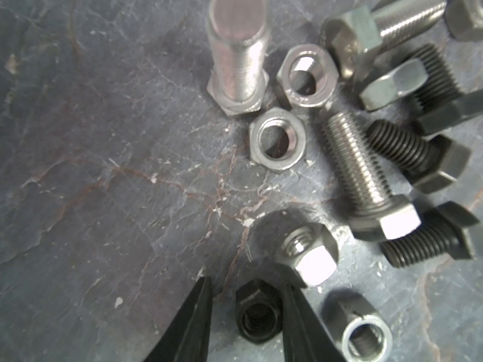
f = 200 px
Suppose the camera were aimed squarely at the black screw seen at (449, 107). Which way, right or left, should it pan to center the small black nut seen at (258, 298)? Answer in JSON. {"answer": "left"}
If the black screw seen at (449, 107) is struck on the side facing toward the small black nut seen at (258, 298), which way does it get knocked from the camera's view, left or right? Answer in JSON. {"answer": "right"}
If the photo were read like a map with north at the top, which of the black screw seen at (449, 107) or the small black nut seen at (258, 298) would be further north? Answer in JSON. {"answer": "the black screw"}
